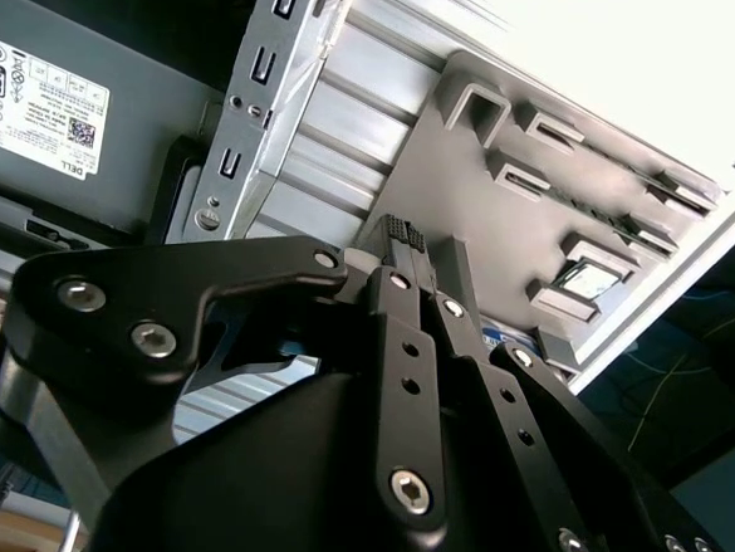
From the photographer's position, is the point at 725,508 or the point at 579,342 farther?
the point at 725,508

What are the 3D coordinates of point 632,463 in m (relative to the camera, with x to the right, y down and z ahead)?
(0.052, 0.037, 0.097)

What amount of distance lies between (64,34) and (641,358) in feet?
5.25

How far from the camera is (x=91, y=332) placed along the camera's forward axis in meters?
0.07

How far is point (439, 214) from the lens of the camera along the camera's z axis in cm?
37.2

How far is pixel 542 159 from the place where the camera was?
0.34m

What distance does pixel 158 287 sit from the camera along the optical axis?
0.08 meters

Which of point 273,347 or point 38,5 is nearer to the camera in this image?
point 273,347

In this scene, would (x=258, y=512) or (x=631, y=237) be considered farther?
(x=631, y=237)

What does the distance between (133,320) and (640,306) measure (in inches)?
16.85

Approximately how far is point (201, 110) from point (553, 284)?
303 mm

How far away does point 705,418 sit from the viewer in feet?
5.19

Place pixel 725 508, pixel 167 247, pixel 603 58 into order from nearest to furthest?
pixel 167 247 → pixel 603 58 → pixel 725 508

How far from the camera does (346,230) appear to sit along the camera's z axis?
1.280 ft

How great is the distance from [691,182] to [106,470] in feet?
1.28

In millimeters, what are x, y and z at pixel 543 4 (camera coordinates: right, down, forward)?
(107, -165, 301)

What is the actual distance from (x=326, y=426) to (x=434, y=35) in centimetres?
29.7

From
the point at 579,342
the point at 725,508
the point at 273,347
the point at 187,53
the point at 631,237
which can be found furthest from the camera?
the point at 725,508

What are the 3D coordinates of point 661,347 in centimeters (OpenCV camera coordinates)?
(84.5, 20.6, 141.8)

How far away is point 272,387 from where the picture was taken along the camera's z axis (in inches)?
18.94

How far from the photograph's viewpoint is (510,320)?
417 mm

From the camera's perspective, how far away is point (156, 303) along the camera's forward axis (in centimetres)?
7.8

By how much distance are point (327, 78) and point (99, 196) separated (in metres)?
0.18
